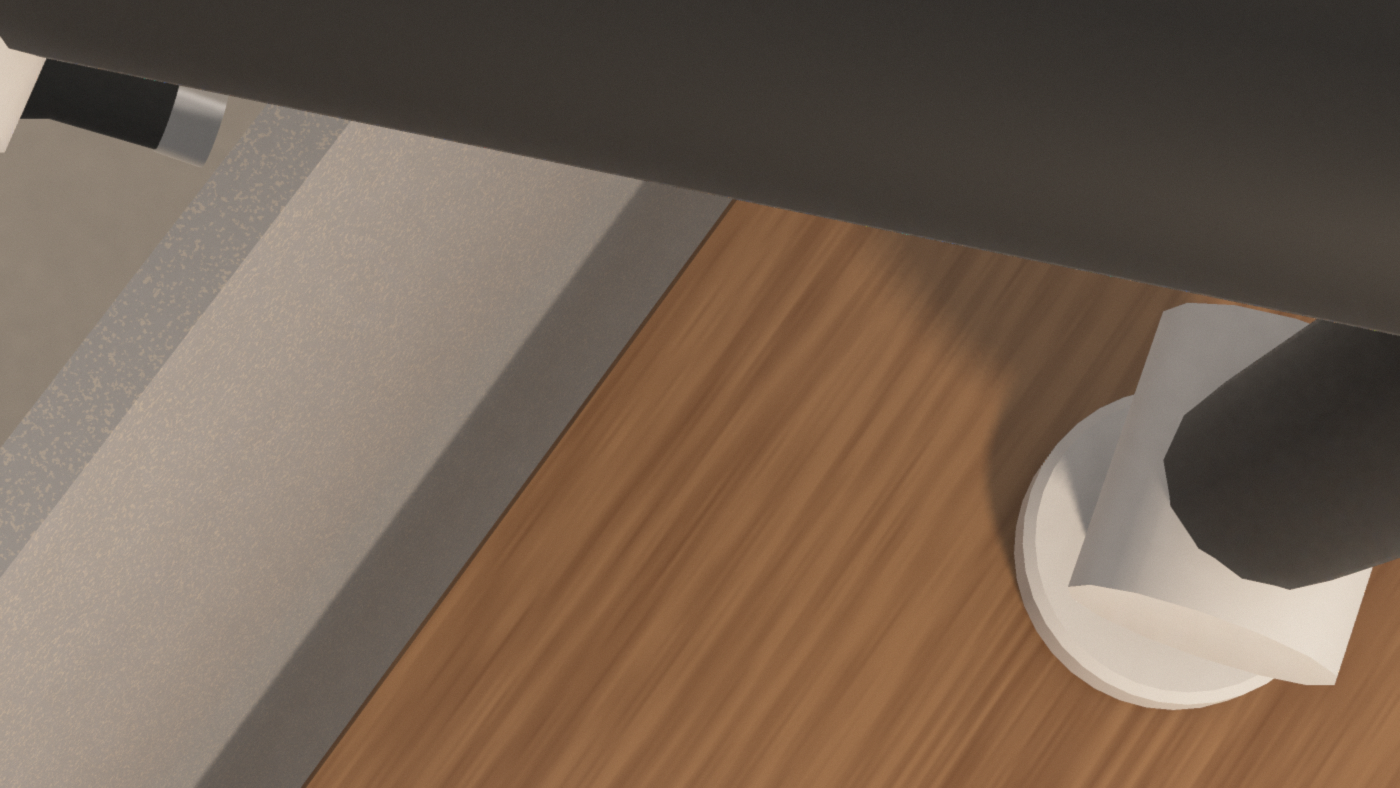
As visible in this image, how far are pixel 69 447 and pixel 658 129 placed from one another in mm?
214

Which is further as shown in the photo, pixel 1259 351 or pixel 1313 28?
pixel 1259 351

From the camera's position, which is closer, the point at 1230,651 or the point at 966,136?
the point at 966,136

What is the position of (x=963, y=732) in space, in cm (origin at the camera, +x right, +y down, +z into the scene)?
(9.7, 12.4, 93.2)

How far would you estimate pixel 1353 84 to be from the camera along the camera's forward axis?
43.5cm

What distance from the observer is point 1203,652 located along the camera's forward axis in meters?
0.821

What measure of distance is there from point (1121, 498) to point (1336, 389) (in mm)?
185

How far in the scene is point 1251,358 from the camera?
0.769m

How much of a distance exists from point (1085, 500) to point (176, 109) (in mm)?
349

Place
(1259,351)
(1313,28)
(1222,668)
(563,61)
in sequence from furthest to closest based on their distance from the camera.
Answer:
(1222,668) → (1259,351) → (563,61) → (1313,28)

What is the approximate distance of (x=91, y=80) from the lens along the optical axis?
85.7 cm

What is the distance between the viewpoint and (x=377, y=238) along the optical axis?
72.8 centimetres

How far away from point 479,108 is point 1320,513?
0.266 m

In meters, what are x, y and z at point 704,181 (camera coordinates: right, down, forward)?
(0.001, -0.041, 0.493)

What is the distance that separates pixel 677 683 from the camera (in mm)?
936

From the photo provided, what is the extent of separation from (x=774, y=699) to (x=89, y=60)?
46.5cm

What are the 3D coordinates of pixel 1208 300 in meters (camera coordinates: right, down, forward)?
(0.193, -0.036, 0.962)

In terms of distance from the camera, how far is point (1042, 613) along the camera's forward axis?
35.77 inches

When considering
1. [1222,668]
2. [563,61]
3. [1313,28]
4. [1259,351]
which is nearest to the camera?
[1313,28]

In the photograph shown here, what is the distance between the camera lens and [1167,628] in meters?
0.801

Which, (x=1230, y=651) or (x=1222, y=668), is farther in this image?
(x=1222, y=668)

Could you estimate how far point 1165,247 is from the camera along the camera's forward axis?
45.6 centimetres

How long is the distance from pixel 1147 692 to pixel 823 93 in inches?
19.08
